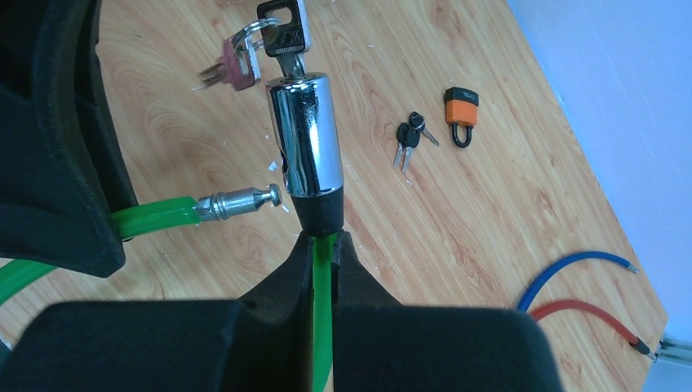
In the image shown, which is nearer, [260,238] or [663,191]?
[260,238]

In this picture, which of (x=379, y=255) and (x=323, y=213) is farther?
(x=379, y=255)

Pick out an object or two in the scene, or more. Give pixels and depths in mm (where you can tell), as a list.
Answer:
- pin [241, 199]: 134 mm
- spare key [228, 69]
- chrome lock cylinder [303, 147]: 115 mm

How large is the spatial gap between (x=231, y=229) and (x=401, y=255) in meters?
0.184

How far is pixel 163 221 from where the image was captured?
0.443ft

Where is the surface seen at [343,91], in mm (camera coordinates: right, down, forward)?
(1, -112, 381)

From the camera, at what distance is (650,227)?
0.582 metres

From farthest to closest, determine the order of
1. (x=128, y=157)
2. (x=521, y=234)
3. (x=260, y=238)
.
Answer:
(x=521, y=234) → (x=260, y=238) → (x=128, y=157)

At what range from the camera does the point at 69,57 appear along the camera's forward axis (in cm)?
8.1

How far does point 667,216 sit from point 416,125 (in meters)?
0.470

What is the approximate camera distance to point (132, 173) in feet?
0.907

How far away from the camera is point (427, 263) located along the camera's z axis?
40.1 centimetres

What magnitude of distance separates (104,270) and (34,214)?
1.46 inches

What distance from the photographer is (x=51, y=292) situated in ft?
0.797

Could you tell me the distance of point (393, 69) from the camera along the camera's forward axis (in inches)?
16.50

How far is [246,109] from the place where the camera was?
1.075 ft

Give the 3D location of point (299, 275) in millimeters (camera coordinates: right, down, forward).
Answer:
(-12, 22, 95)

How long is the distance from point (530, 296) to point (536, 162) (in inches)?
7.80
